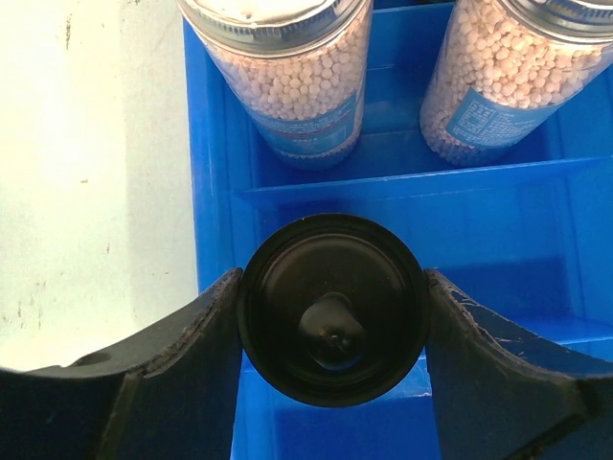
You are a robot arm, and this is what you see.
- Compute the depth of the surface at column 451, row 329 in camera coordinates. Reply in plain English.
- The surface at column 451, row 329 is at a depth of 102 mm.
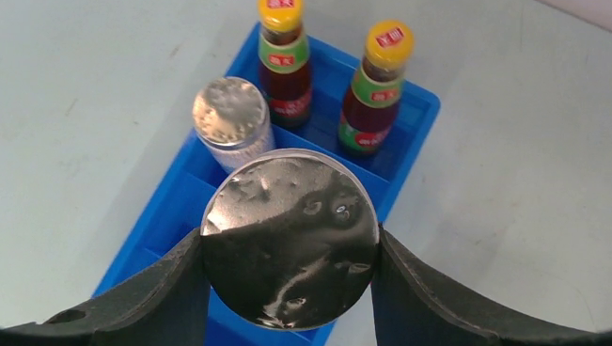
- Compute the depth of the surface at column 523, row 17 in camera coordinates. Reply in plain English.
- The surface at column 523, row 17 is at a depth of 504 mm.
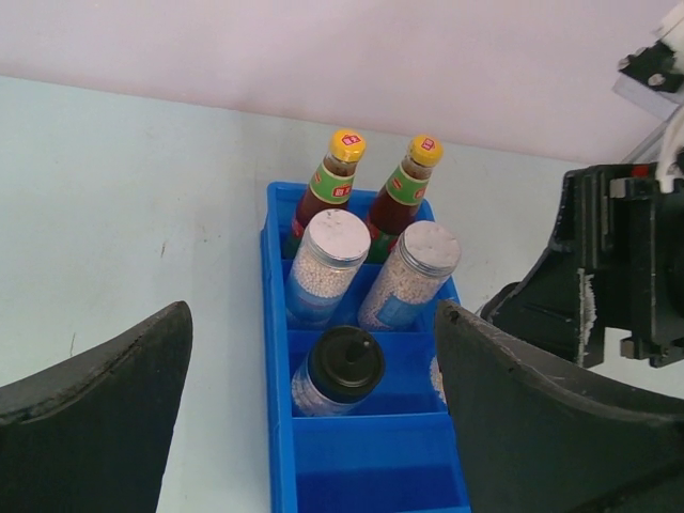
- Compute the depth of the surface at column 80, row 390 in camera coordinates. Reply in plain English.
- The surface at column 80, row 390 is at a depth of 77 mm.
